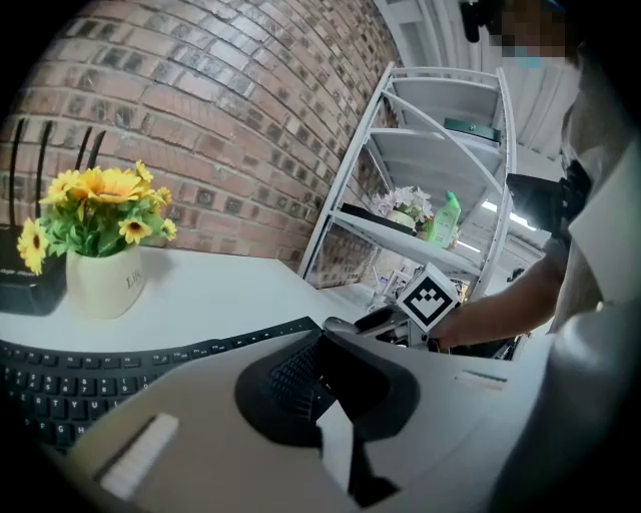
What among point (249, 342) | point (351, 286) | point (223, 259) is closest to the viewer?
point (249, 342)

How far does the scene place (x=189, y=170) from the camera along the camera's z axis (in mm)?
258

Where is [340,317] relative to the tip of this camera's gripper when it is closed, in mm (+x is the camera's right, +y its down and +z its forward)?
(43, 99, 249)

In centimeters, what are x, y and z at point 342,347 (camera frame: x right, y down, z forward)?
(1.3, 5.3, 8.0)

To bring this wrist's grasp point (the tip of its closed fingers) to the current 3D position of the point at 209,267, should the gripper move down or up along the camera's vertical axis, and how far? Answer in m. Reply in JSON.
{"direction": "up", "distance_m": 0.027}

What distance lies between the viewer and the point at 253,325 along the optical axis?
0.22 m

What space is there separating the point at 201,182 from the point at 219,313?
30.9 cm

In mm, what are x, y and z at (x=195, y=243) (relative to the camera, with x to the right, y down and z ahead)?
(-331, -32, 338)

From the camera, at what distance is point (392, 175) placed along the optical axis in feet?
2.83

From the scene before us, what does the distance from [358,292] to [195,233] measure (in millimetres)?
1022

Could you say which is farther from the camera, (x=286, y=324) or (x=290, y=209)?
(x=290, y=209)

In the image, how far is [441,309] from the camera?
0.17m

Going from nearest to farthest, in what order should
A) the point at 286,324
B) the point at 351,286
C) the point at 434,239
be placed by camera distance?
the point at 286,324 < the point at 434,239 < the point at 351,286

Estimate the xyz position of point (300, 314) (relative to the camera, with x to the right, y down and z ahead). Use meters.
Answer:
(-0.040, 0.124, 0.308)

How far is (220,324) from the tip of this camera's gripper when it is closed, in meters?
0.18

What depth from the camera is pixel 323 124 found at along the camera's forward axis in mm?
452

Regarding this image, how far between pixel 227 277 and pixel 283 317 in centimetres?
16.3

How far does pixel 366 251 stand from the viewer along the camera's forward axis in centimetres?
125.2

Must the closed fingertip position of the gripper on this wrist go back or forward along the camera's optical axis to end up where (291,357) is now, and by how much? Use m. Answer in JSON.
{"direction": "back", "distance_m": 0.043}

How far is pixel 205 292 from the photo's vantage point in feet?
0.77

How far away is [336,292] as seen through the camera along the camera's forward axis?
36.45 inches

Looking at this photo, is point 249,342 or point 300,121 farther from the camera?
point 300,121

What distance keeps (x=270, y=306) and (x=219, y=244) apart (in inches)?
9.99

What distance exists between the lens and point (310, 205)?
590 millimetres

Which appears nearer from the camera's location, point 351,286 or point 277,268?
point 277,268

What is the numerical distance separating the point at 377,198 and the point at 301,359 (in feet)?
1.93

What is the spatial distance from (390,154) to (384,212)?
1.320ft
